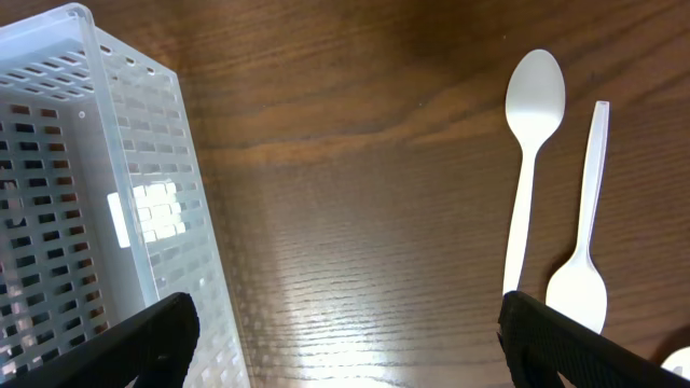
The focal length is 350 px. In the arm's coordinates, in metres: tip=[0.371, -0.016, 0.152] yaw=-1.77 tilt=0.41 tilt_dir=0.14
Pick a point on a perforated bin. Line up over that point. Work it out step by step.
Perforated bin: pixel (109, 246)
Where the gripper would land: (374, 231)
Gap right in the picture ≈ -0.217 m
Gap up in the picture ≈ -0.019 m
Picture right, in the arm's axes = (cos(yaw), sin(yaw)) = (cos(-1.77), sin(-1.77)) = (-0.198, -0.980)
Picture up, in the arm's axes = (-sin(yaw), cos(yaw)) = (0.980, -0.198)
Move = gap right × picture right + gap up × picture up = -0.217 × (-0.198, -0.980) + (-0.019) × (0.980, -0.198) = (0.024, 0.216) m
Goal = tip + move = (0.371, -0.016) + (0.024, 0.216) = (0.395, 0.200) m
Distance to move = √(0.024² + 0.216²) = 0.217 m
Lined up to begin with (within 0.02 m)? 0.217 ≥ 0.02, so no
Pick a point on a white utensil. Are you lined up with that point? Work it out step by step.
White utensil: pixel (576, 291)
Where the gripper would land: (374, 231)
Gap right in the picture ≈ 0.136 m
Gap up in the picture ≈ -0.035 m
Picture right, in the arm's axes = (cos(yaw), sin(yaw)) = (cos(-1.77), sin(-1.77)) = (-0.198, -0.980)
Picture up, in the arm's axes = (-sin(yaw), cos(yaw)) = (0.980, -0.198)
Move = gap right × picture right + gap up × picture up = 0.136 × (-0.198, -0.980) + (-0.035) × (0.980, -0.198) = (-0.061, -0.126) m
Goal = tip + move = (0.371, -0.016) + (-0.061, -0.126) = (0.310, -0.142) m
Distance to move = √((-0.061)² + (-0.126)²) = 0.140 m
Lined up (within 0.02 m)? 0.140 ≥ 0.02, so no
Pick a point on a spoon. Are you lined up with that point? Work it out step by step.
Spoon: pixel (535, 96)
Where the gripper would land: (374, 231)
Gap right in the picture ≈ 0.106 m
Gap up in the picture ≈ 0.094 m
Picture right, in the arm's axes = (cos(yaw), sin(yaw)) = (cos(-1.77), sin(-1.77)) = (-0.198, -0.980)
Picture up, in the arm's axes = (-sin(yaw), cos(yaw)) = (0.980, -0.198)
Move = gap right × picture right + gap up × picture up = 0.106 × (-0.198, -0.980) + 0.094 × (0.980, -0.198) = (0.071, -0.122) m
Goal = tip + move = (0.371, -0.016) + (0.071, -0.122) = (0.442, -0.138) m
Distance to move = √(0.071² + (-0.122)²) = 0.141 m
Lined up (within 0.02 m)? 0.141 ≥ 0.02, so no
